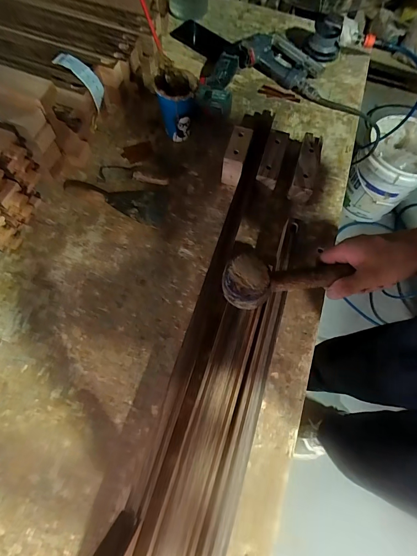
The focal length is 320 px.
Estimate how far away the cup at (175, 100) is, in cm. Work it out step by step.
Opposite edges: (175, 67), (175, 142)
Real size parallel to the image plane ≈ 15.9 cm
Size in pixels = 142 - 67 = 75 px
Depth = focal length × real size / size in pixels = 320 × 15.9 / 75 = 67.8 cm
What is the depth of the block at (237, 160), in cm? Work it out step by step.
Opposite edges: (243, 127), (226, 185)
Real size parallel to the image plane ≈ 12.8 cm
Size in pixels = √((243 - 226)² + (185 - 127)²) = 60 px
Depth = focal length × real size / size in pixels = 320 × 12.8 / 60 = 68.3 cm
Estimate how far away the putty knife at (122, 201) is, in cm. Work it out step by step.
Opposite edges: (63, 188), (168, 196)
Real size parallel to the image plane ≈ 22.0 cm
Size in pixels = √((168 - 63)² + (196 - 188)²) = 105 px
Depth = focal length × real size / size in pixels = 320 × 22.0 / 105 = 67.0 cm
